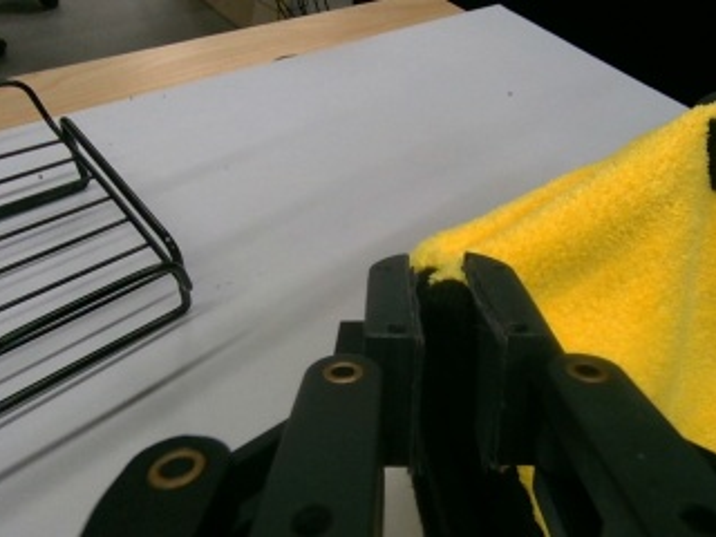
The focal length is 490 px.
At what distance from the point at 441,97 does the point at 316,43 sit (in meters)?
0.138

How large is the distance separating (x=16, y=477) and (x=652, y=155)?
234 millimetres

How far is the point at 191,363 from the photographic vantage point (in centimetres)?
21.5

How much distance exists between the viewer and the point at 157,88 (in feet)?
1.216

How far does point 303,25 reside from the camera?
1.538ft

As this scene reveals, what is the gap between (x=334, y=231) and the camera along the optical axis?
27.6cm

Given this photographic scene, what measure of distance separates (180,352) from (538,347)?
0.595 ft

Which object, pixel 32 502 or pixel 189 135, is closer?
pixel 32 502

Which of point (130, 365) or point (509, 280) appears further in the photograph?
point (130, 365)

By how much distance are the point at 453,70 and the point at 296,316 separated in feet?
0.944

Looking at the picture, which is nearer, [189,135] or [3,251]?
[3,251]

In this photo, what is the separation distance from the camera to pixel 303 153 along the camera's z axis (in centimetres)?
31.9

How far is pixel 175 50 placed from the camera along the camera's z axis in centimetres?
41.4

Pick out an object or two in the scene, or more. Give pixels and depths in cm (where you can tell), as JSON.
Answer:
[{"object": "cloth", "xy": [638, 291], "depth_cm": 12.5}, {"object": "wire rack", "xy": [36, 269]}]

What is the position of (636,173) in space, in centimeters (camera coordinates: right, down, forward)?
(7.4, -2.5, 12.4)

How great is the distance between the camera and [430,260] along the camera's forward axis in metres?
0.100

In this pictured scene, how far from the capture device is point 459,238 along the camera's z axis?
109 millimetres

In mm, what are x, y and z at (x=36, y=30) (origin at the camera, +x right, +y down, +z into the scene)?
(-1000, -745, 1571)
